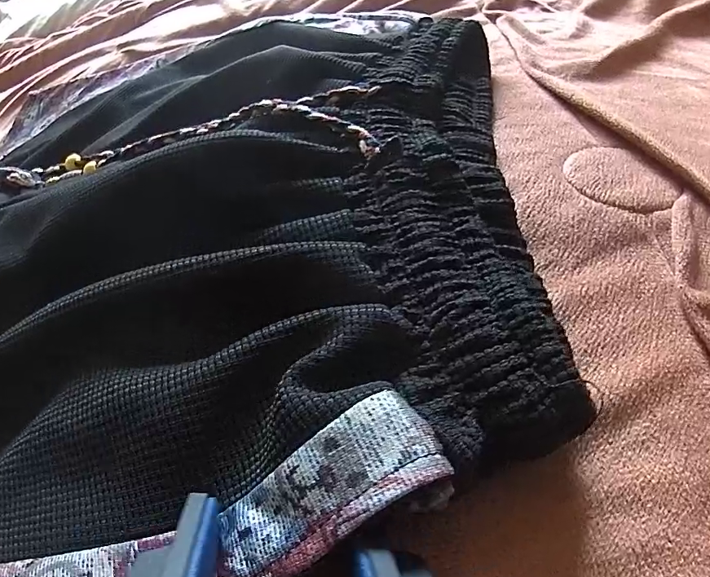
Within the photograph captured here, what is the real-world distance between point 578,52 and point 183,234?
308 mm

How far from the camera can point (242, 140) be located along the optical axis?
0.594ft

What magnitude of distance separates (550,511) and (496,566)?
0.072 feet

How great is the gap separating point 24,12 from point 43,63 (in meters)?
0.505

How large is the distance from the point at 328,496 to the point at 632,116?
26.4 centimetres

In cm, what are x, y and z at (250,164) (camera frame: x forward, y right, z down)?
(18.0, -3.6, -4.6)

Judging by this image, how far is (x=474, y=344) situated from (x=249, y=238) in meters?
0.082

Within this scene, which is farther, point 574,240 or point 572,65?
point 572,65

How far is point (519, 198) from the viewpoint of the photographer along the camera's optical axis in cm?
21.1

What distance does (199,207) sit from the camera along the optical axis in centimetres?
17.4

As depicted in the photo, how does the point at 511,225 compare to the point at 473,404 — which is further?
the point at 511,225

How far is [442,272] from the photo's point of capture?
0.151 meters

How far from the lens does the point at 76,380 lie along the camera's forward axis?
0.440 ft

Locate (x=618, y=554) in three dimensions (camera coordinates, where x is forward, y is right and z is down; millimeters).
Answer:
(113, 76, 67)

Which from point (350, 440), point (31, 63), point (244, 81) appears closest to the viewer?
point (350, 440)

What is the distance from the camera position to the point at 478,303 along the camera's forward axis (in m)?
0.142

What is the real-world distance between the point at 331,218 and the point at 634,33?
36.2 centimetres

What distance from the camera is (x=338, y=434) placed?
0.363 ft

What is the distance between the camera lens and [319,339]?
0.135m

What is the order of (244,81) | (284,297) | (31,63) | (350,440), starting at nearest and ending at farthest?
1. (350,440)
2. (284,297)
3. (244,81)
4. (31,63)

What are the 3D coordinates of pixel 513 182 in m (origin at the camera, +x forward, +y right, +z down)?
(0.220, 0.071, -0.049)

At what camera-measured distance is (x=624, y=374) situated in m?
0.150

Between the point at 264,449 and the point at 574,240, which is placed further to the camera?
the point at 574,240
